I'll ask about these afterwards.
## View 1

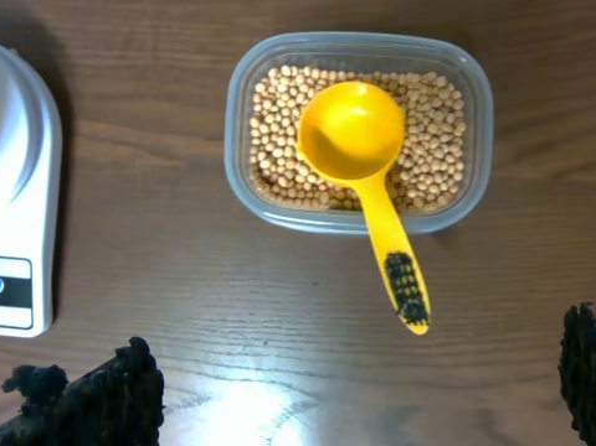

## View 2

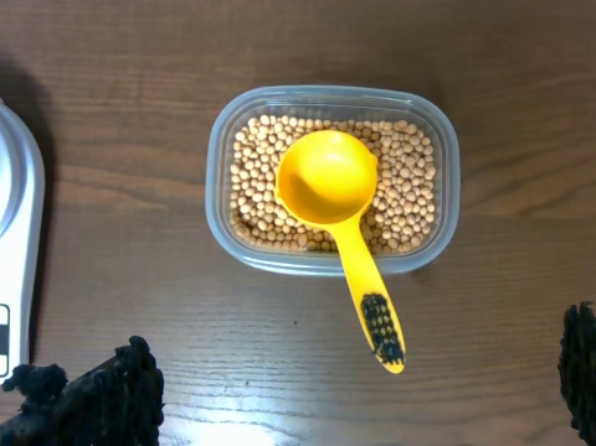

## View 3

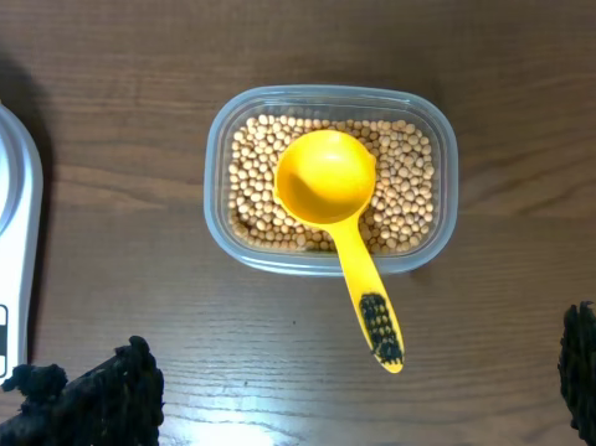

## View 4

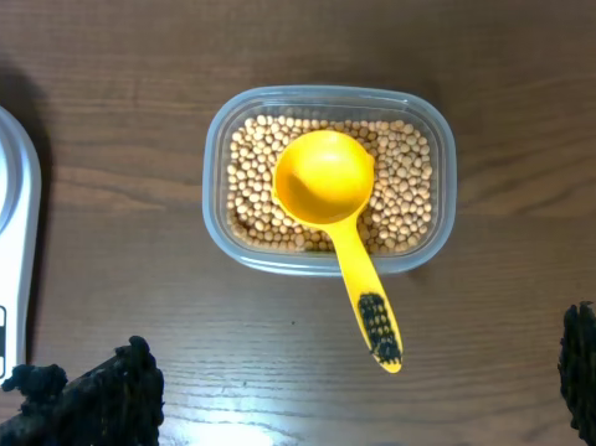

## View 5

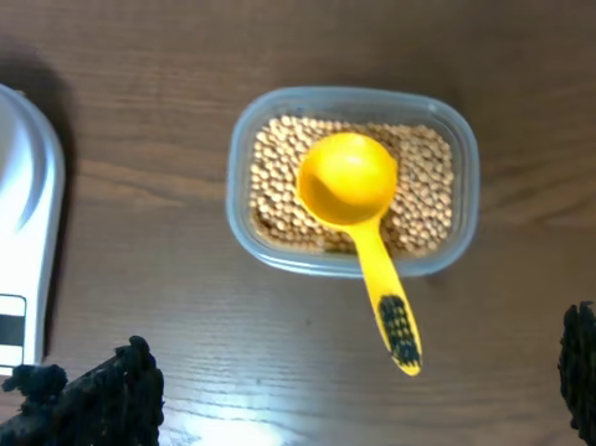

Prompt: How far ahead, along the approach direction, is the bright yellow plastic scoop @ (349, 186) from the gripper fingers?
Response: ~18.5 cm

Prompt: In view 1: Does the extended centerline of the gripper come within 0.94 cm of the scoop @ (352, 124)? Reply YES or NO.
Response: NO

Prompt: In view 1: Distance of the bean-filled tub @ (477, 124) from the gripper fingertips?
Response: ~19.4 cm

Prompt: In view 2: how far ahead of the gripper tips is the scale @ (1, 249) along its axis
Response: ~18.7 cm

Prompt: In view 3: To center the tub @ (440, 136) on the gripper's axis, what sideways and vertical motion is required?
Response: right: 6.1 cm, then up: 1.2 cm

